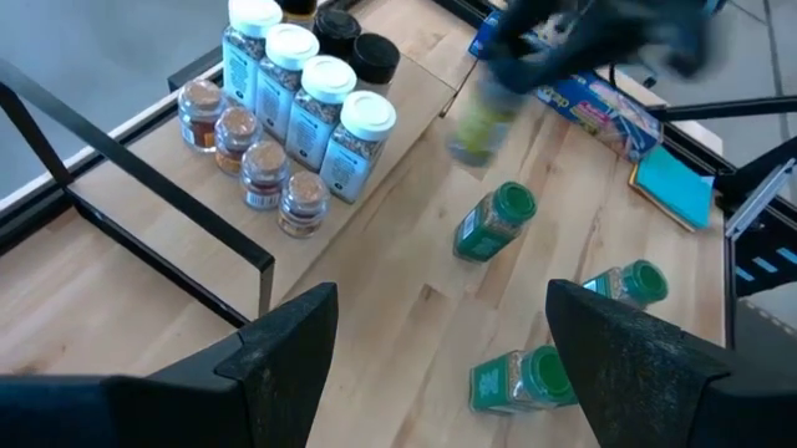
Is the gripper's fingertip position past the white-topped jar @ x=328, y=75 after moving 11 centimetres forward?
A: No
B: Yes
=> A
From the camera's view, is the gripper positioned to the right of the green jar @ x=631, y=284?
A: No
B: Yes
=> A
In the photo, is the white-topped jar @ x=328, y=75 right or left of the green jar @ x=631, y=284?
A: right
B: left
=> B
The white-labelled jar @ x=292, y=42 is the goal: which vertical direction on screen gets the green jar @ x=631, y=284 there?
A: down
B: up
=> B
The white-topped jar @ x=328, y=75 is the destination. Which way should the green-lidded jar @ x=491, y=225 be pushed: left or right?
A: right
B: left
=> B
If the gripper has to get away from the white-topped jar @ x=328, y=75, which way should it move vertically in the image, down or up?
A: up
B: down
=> B
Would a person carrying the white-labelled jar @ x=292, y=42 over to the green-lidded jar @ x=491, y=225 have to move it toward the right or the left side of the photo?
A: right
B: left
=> A
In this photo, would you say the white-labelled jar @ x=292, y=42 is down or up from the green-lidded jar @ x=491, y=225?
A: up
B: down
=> A
